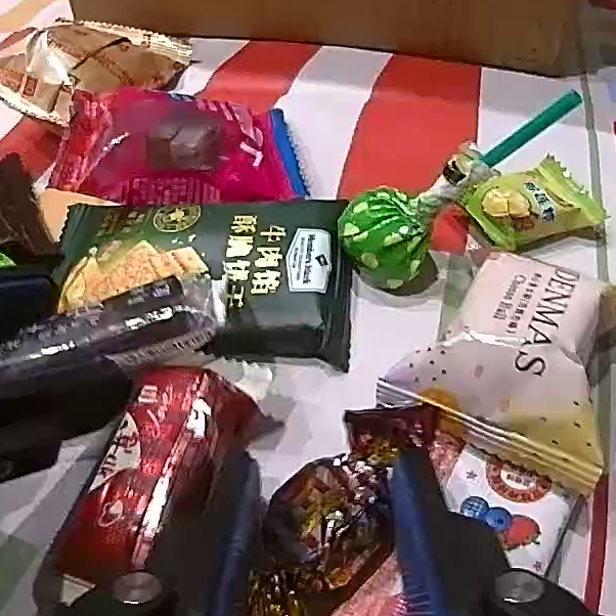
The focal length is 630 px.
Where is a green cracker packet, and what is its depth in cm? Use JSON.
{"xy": [528, 206], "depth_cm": 17.0}
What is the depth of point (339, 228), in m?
0.164
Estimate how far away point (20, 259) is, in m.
0.169
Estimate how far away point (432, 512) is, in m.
0.096
